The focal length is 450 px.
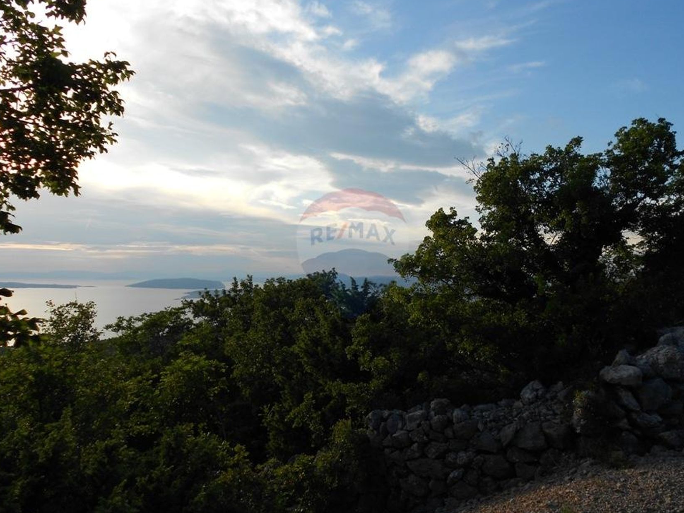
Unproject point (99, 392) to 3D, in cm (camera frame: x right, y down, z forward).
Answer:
(-527, 297, 994)

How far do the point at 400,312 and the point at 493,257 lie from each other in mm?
3593

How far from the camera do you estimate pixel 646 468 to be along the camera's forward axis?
23.8 feet

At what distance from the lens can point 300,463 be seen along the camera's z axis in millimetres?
10365

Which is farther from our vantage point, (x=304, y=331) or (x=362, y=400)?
(x=304, y=331)

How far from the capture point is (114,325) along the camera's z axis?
21361 millimetres

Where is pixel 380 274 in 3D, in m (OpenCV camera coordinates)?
(1.44, 0.67, 16.81)

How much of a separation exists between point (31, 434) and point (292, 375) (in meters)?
8.68

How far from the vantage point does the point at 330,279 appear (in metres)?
25.8

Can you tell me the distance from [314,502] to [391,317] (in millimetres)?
5937

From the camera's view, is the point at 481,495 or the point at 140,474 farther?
the point at 481,495

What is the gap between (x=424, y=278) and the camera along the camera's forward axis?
40.9 ft

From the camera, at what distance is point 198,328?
2120 cm

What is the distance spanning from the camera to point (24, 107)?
5.03 metres

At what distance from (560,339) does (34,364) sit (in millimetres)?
11984

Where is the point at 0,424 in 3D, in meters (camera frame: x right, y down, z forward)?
(-6.24, 3.08, 8.41)

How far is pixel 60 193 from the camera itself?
5.59 metres

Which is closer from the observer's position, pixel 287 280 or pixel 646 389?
pixel 646 389

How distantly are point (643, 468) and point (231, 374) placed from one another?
13.4m

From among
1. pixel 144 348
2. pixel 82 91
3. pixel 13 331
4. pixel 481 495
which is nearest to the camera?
pixel 13 331

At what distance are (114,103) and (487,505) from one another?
8.77 metres

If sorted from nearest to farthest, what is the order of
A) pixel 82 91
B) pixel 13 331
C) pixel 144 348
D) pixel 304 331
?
pixel 13 331, pixel 82 91, pixel 304 331, pixel 144 348

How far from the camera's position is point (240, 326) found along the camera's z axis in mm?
20105
